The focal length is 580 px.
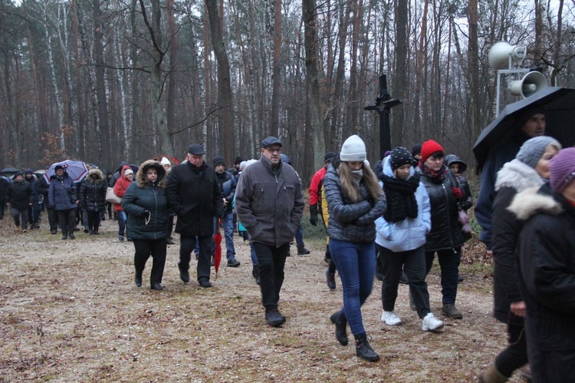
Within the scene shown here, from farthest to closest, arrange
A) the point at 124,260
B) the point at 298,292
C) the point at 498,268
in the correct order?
the point at 124,260 > the point at 298,292 > the point at 498,268

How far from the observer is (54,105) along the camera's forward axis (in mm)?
57000

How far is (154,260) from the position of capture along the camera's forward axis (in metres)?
8.97

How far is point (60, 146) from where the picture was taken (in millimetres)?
41125

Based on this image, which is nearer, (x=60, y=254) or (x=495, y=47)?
(x=495, y=47)

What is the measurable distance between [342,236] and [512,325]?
1.91m

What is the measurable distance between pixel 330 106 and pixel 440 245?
18.6 meters

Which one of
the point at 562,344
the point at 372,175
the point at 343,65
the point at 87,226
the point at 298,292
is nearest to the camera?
the point at 562,344

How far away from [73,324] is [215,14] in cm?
1282

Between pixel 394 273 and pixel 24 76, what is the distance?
155 ft

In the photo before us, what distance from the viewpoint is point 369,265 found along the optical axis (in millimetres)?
5570

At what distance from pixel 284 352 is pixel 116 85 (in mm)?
43502

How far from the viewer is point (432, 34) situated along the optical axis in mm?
36250

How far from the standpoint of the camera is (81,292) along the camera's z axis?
9.23m

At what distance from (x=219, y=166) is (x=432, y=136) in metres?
26.3

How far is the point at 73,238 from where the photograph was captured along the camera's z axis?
16.7 m

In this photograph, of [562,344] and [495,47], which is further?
[495,47]

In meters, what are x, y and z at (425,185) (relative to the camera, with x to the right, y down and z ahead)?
(1.57, -0.07, 6.56)

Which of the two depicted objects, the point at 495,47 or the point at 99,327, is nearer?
the point at 99,327

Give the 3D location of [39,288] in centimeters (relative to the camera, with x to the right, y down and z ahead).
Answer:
(-413, 161, 963)

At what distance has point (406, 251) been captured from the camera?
19.8ft

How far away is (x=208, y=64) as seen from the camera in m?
36.8

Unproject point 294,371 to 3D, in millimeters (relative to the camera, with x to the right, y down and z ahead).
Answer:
(67, 1657, 5348)
